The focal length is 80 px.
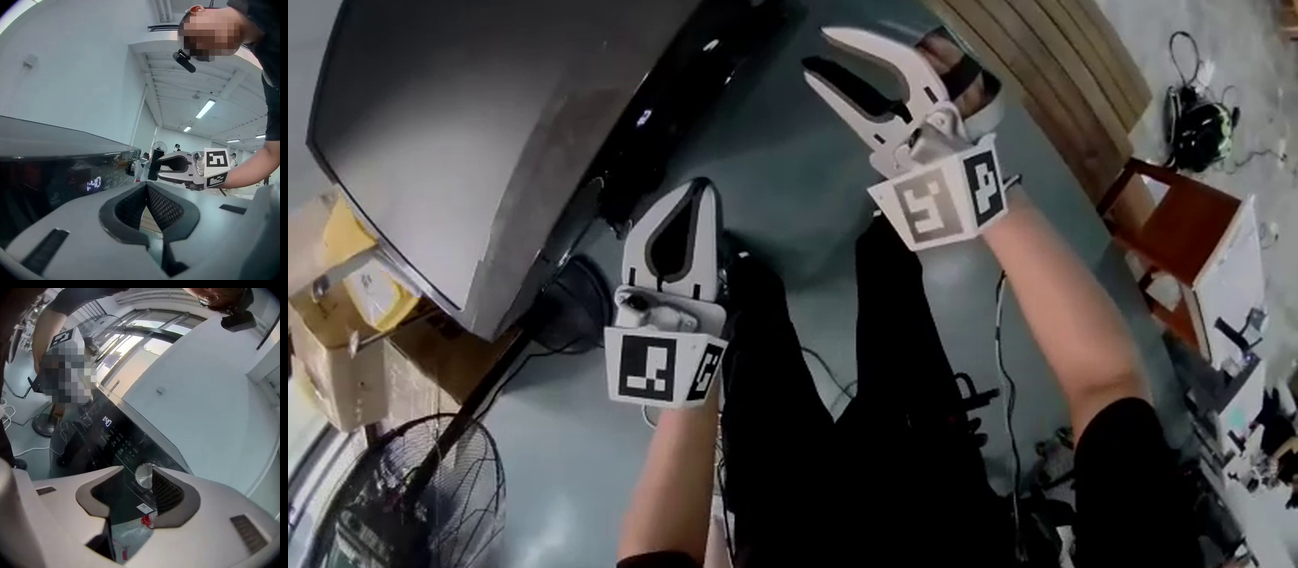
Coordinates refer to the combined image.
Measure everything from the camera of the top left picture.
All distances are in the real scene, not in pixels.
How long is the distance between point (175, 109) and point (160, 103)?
0.748 m

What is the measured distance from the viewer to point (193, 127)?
4.542 metres

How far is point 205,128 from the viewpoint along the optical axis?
402.8 cm

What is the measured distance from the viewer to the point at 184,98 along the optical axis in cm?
239.6

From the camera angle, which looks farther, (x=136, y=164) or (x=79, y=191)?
(x=136, y=164)

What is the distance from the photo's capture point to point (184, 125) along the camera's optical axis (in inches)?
187.69

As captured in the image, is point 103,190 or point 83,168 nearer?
point 83,168

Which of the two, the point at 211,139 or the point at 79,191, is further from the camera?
the point at 211,139

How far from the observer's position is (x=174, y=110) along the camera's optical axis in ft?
11.454

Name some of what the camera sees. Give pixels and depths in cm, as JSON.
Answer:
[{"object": "lit display", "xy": [94, 183], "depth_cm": 12.7}]

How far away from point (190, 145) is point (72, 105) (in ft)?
20.504

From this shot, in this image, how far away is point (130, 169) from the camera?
0.275m

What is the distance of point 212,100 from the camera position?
1510 mm

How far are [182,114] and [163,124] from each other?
217.5cm

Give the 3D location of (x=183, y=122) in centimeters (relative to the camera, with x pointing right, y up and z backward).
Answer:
(257.8, 103.6, -448.3)

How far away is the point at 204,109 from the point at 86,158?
2869 millimetres

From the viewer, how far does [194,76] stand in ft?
4.655

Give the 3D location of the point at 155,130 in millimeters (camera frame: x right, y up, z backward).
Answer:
(1135, 640, -5716)
